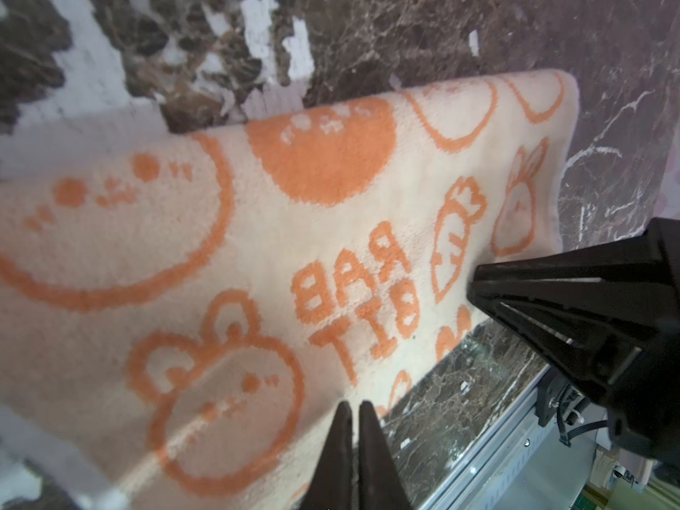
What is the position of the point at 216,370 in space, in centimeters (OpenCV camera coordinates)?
(-3.9, 3.5, 9.4)

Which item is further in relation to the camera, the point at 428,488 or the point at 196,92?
the point at 428,488

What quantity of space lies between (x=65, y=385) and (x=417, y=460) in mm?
219

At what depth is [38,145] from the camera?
73mm

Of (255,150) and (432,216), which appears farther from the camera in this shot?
(432,216)

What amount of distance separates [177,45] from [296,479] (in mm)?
146

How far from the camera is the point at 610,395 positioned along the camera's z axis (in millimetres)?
128

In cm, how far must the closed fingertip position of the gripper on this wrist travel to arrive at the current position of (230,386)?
4.1

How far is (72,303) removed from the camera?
0.220 feet

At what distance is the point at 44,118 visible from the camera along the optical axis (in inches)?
2.84

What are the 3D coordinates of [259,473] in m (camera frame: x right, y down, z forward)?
(-0.029, 0.075, 0.107)

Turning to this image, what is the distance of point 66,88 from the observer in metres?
0.073

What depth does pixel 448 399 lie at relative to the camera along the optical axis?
21.3 centimetres

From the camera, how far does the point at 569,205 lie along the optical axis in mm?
249

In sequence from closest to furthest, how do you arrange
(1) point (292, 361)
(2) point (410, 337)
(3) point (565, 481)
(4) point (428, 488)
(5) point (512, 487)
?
(1) point (292, 361) < (2) point (410, 337) < (4) point (428, 488) < (5) point (512, 487) < (3) point (565, 481)

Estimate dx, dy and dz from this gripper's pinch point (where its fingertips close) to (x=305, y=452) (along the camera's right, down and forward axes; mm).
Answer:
(-17, 24, 22)

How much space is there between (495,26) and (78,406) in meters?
0.220

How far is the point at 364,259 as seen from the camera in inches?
4.47

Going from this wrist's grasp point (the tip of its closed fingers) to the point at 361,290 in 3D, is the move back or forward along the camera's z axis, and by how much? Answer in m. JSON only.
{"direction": "forward", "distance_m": 0.024}

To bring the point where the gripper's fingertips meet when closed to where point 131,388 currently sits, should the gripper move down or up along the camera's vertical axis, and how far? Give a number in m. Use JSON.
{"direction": "up", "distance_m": 0.017}

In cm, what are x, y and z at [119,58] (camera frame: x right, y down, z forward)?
(-5.7, -4.8, 7.6)

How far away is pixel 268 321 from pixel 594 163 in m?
0.324

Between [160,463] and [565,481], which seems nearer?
[160,463]

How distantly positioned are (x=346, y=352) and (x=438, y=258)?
6.2 centimetres

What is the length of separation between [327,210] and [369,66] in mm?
61

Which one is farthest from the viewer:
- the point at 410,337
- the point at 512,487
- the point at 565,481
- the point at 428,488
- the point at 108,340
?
the point at 565,481

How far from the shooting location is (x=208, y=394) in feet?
0.312
